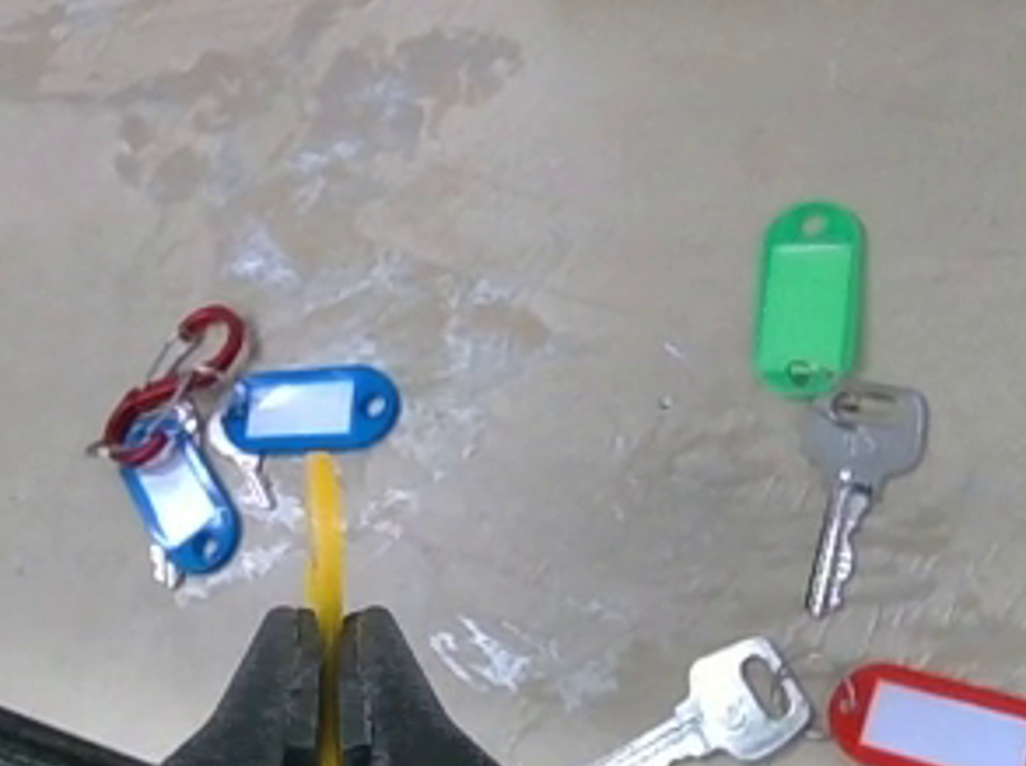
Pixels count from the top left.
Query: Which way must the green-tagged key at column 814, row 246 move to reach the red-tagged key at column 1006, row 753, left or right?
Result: right
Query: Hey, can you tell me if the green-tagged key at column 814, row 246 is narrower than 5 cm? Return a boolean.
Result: True
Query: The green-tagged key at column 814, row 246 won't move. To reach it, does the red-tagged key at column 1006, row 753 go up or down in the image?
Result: up
